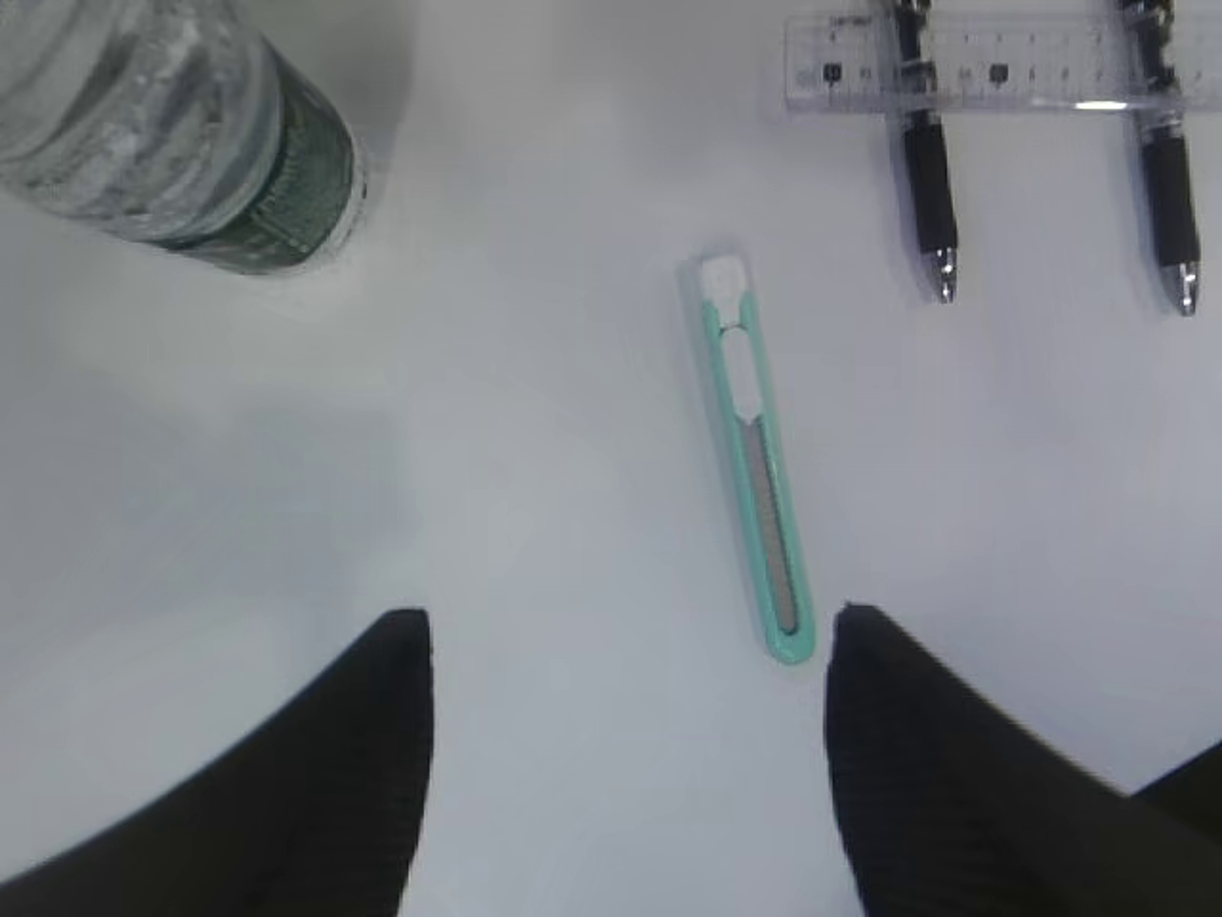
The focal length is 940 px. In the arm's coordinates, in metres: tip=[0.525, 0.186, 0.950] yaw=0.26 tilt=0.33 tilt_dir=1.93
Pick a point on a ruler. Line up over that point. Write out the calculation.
Ruler: at (1037, 62)
Going straight down, the gripper lands at: (640, 506)
Error right in the picture ~ 0.121 m
Error up in the picture ~ 0.141 m
Picture right, in the arm's axes = (cos(yaw), sin(yaw)) = (cos(0.26), sin(0.26)) = (0.966, 0.257)
Picture up, in the arm's axes = (-sin(yaw), cos(yaw)) = (-0.257, 0.966)
Move = error right * picture right + error up * picture up = 0.121 * (0.966, 0.257) + 0.141 * (-0.257, 0.966) = (0.081, 0.167) m
New position = tip + move = (0.525, 0.186) + (0.081, 0.167) = (0.606, 0.353) m
Distance to move = sqrt(0.081**2 + 0.167**2) = 0.186 m
Lined up already (within 0.02 m)? 0.186 >= 0.02, so no
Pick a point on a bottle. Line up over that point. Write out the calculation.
Bottle: at (159, 125)
Going straight down, the gripper lands at: (640, 506)
Error right in the picture ~ -0.092 m
Error up in the picture ~ 0.087 m
Picture right, in the arm's axes = (cos(yaw), sin(yaw)) = (cos(0.26), sin(0.26)) = (0.966, 0.257)
Picture up, in the arm's axes = (-sin(yaw), cos(yaw)) = (-0.257, 0.966)
Move = error right * picture right + error up * picture up = -0.092 * (0.966, 0.257) + 0.087 * (-0.257, 0.966) = (-0.111, 0.060) m
New position = tip + move = (0.525, 0.186) + (-0.111, 0.060) = (0.414, 0.246) m
Distance to move = sqrt((-0.111)**2 + 0.060**2) = 0.126 m
Lined up already (within 0.02 m)? 0.126 >= 0.02, so no
